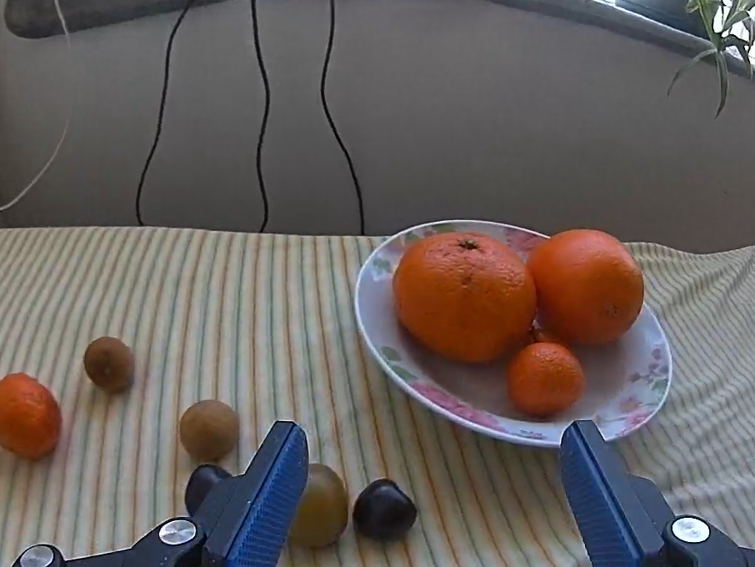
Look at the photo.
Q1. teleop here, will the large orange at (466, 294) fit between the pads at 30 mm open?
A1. no

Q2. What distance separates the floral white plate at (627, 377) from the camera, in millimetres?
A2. approx. 266 mm

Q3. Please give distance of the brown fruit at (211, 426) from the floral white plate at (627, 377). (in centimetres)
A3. approx. 21.2 cm

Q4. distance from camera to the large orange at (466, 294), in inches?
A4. approx. 9.2 in

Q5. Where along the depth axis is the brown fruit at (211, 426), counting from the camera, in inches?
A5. approx. 7.6 in

